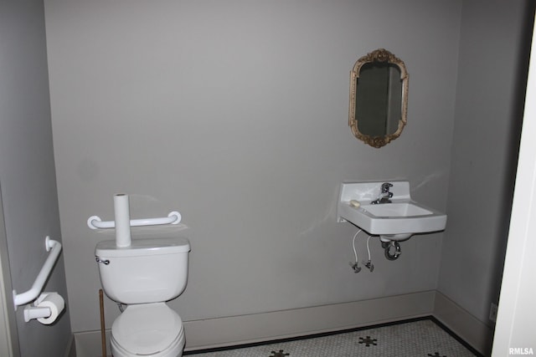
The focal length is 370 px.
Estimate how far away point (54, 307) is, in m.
1.359
